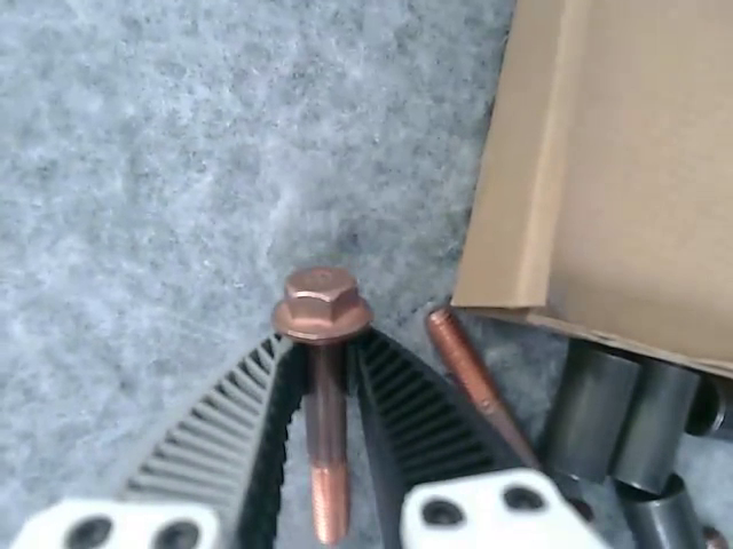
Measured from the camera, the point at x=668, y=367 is 0.120 meters away.
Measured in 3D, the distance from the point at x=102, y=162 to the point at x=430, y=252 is 0.085 meters.
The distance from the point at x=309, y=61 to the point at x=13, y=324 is 0.098 meters.
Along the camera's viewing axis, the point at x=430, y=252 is 0.134 meters out.
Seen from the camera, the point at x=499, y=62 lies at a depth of 0.136 meters.
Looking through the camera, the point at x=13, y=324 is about 0.126 meters away.
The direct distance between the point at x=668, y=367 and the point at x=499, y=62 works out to 0.086 meters.
